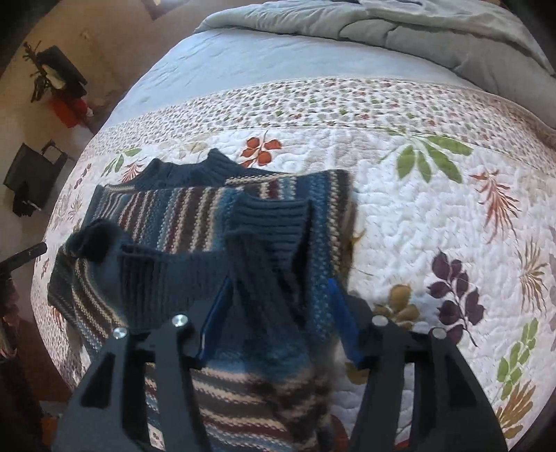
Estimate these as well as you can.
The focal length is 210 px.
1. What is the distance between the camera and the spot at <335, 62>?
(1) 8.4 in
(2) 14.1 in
2
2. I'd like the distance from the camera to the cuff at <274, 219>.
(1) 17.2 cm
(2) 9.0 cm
1
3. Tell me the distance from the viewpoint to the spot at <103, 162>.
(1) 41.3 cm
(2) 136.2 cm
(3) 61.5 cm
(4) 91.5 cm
1
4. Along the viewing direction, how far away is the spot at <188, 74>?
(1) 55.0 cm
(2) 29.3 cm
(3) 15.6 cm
1
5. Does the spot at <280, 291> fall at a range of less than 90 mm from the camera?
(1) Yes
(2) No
2
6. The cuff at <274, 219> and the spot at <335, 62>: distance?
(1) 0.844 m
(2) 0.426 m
2
